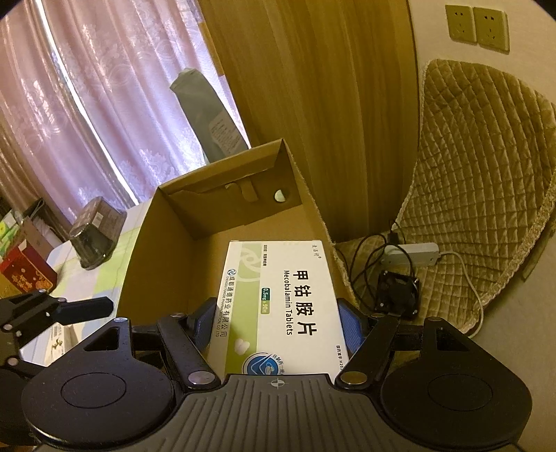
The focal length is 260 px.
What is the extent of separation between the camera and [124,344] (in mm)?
65

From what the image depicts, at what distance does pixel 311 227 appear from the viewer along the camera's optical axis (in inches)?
15.59

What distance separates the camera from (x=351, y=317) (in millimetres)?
108

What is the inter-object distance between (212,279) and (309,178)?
1.445 ft

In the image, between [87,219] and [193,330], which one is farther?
[87,219]

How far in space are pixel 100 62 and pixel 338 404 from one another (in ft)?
5.242

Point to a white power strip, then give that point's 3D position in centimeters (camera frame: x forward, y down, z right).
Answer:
(413, 253), at (61.6, 3.4, 35.5)

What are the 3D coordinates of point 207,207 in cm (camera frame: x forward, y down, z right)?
(41.1, -5.3, -11.5)

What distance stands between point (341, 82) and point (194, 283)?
0.549 meters

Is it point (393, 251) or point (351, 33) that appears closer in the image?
point (351, 33)

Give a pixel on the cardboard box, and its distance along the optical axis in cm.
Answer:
(222,222), 43.7 cm

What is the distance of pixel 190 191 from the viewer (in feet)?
1.258

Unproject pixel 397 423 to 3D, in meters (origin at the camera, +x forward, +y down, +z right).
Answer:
(0.040, 0.038, 0.025)

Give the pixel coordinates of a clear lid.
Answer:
(95, 239)

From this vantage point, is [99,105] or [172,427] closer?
[172,427]

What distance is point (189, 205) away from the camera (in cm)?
40.1

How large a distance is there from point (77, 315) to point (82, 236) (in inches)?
16.85

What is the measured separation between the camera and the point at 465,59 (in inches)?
13.56

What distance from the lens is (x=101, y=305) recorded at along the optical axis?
0.590 feet

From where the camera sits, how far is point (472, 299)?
47.9 centimetres
